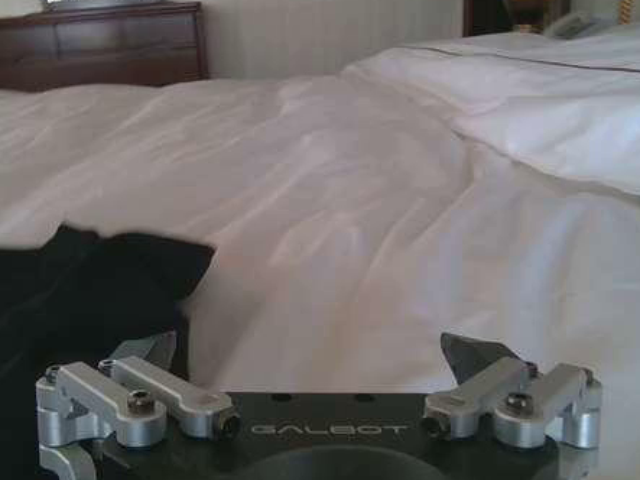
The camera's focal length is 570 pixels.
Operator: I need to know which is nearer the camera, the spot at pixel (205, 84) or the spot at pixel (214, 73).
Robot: the spot at pixel (205, 84)
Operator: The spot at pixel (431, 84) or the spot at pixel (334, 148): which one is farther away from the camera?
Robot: the spot at pixel (431, 84)
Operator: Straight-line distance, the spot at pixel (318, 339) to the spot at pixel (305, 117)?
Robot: about 543 millimeters
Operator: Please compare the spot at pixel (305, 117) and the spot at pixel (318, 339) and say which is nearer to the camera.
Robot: the spot at pixel (318, 339)
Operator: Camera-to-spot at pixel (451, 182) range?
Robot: about 519 millimeters
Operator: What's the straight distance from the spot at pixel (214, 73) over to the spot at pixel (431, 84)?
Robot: about 2596 millimeters
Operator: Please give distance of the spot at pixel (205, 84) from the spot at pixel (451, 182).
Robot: about 1004 millimeters
